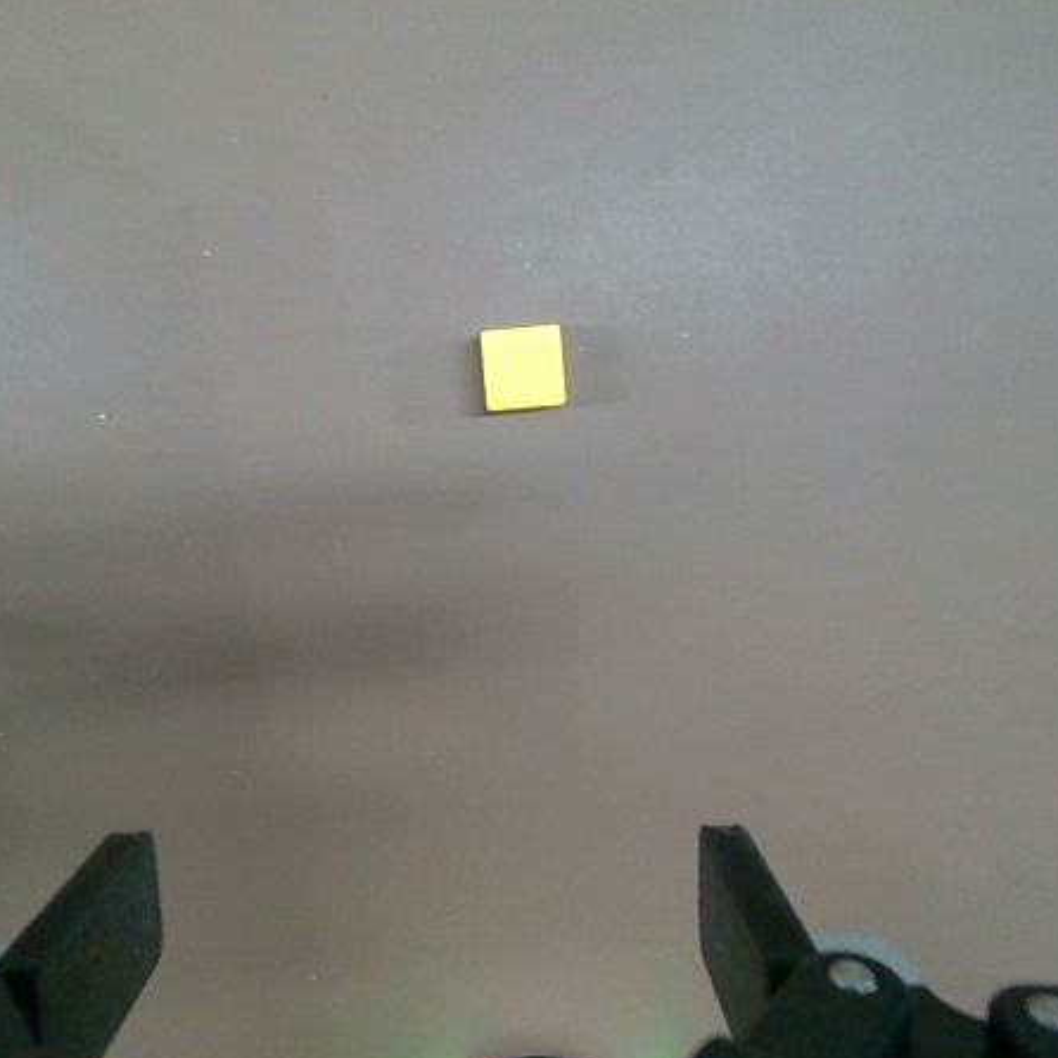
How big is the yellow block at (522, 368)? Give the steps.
Actual size ≈ 5.1 cm
Endpoints: (520, 329), (526, 409)
Size in the image = √((526 − 520)² + (409 − 329)²) = 80 px
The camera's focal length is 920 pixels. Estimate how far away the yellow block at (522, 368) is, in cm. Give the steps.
Depth = focal length × actual size / size in the image = 920 × 5.1 / 80 = 58.6 cm
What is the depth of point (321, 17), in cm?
58.5
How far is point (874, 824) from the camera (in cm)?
66.6
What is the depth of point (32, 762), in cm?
69.1
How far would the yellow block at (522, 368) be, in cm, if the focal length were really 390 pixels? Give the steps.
Depth = focal length × actual size / size in the image = 390 × 5.1 / 80 = 24.9 cm
